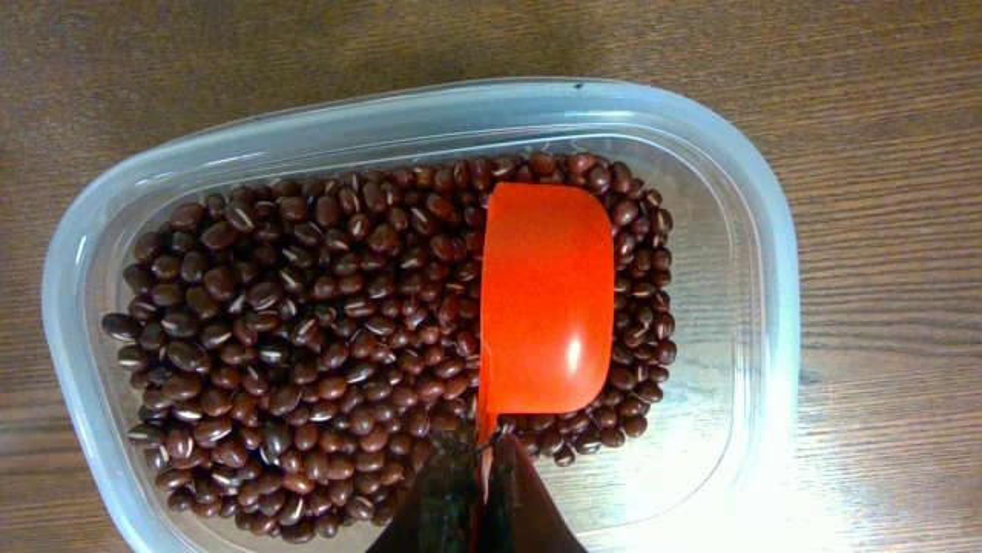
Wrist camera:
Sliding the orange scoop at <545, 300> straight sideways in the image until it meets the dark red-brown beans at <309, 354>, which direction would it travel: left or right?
Left
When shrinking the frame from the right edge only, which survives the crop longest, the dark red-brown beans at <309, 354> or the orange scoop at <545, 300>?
The dark red-brown beans
